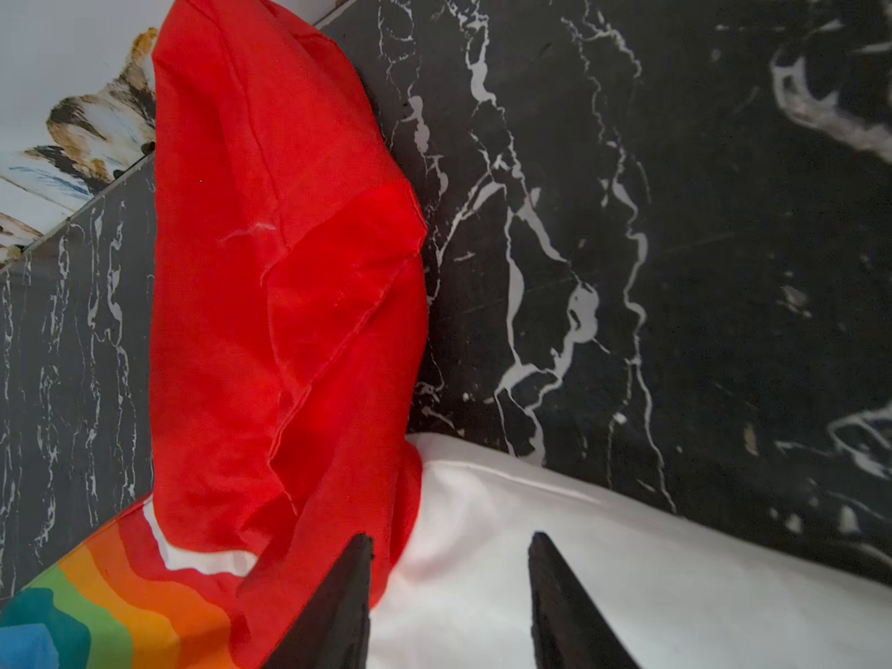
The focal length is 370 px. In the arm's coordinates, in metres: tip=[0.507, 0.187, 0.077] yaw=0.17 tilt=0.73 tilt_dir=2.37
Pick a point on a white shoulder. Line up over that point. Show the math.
White shoulder: pixel (510, 509)
Going straight down, the gripper lands at: (515, 499)
Error right in the picture ≈ -0.002 m
Error up in the picture ≈ -0.004 m
Picture right, in the arm's axes = (cos(yaw), sin(yaw)) = (cos(0.17), sin(0.17)) = (0.986, 0.169)
Picture up, in the arm's axes = (-sin(yaw), cos(yaw)) = (-0.169, 0.986)
Move = error right * picture right + error up * picture up = -0.002 * (0.986, 0.169) + (-0.004) * (-0.169, 0.986) = (-0.001, -0.004) m
New position = tip + move = (0.507, 0.187) + (-0.001, -0.004) = (0.506, 0.183) m
Length of the move = sqrt((-0.001)^2 + (-0.004)^2) = 0.004 m
Lined up to begin with (within 0.02 m)? 0.004 < 0.02, so yes
